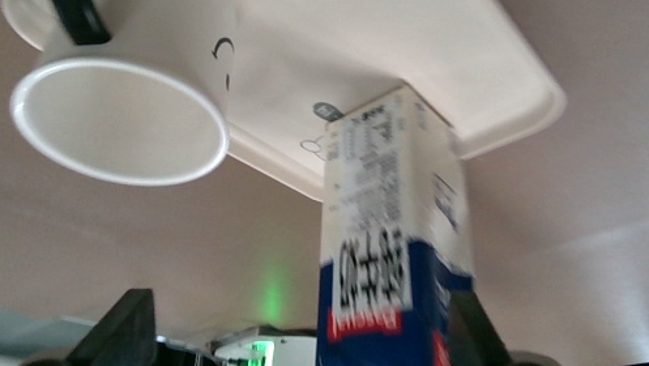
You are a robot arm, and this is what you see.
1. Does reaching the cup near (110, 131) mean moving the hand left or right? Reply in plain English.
Pretty sure it's left.
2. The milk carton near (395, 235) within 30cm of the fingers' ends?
yes
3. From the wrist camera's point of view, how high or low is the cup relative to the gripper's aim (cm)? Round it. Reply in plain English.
Approximately 5cm up.
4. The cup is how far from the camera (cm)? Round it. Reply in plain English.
About 27cm.
